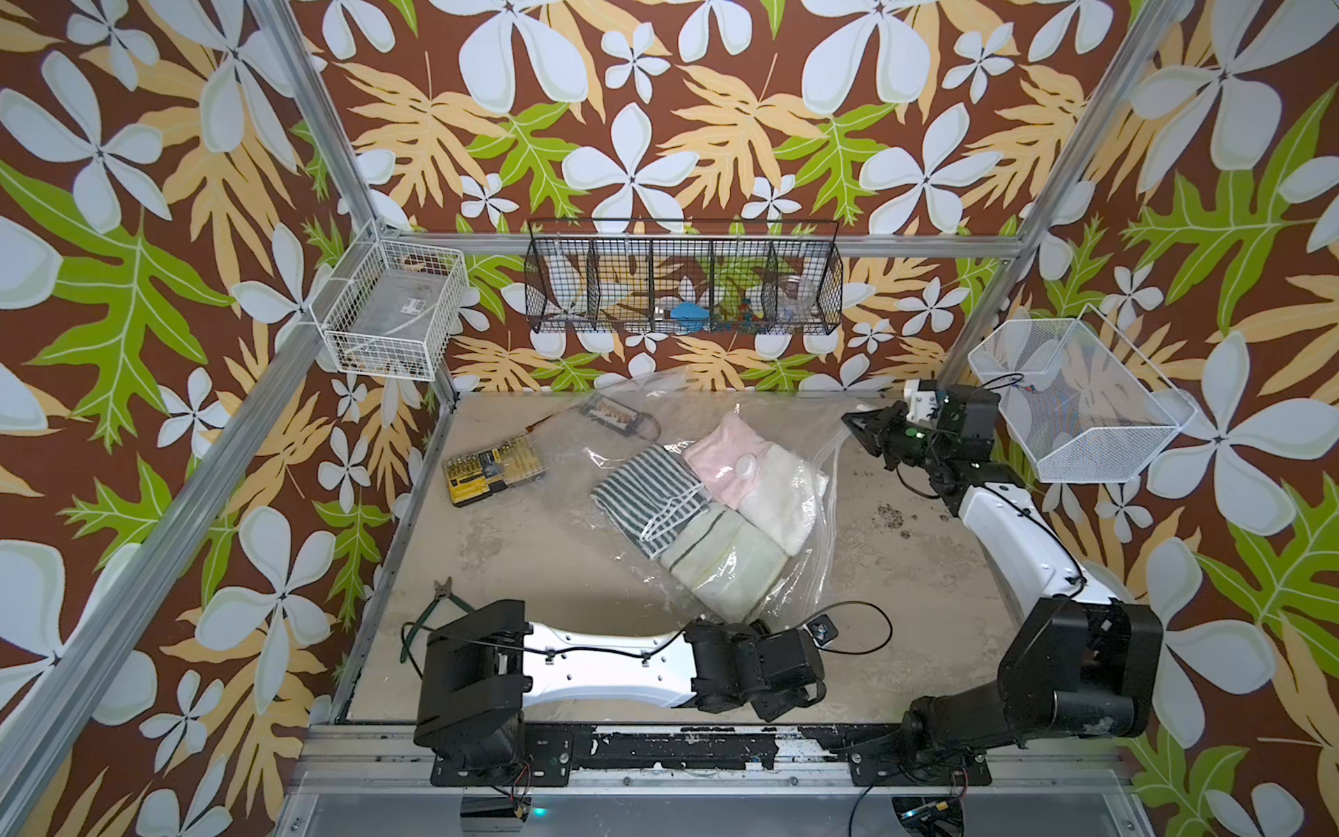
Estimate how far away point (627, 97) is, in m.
0.78
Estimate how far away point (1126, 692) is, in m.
0.43
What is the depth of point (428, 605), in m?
0.90
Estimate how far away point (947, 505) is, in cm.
64.4
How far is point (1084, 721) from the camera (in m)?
0.44
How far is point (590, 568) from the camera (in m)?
0.96
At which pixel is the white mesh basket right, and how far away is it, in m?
(1083, 406), 0.828 m
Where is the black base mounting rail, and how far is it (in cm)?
(633, 756), 76.5 cm
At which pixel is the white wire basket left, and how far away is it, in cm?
(383, 303), 89.0 cm
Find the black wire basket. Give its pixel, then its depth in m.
(601, 277), 0.994 m
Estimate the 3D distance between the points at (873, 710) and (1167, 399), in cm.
60.3
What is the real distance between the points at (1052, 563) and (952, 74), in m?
0.72
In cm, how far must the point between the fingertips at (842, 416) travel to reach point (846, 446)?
5.2
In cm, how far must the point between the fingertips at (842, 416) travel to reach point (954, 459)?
20.5
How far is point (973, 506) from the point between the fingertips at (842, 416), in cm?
28.2
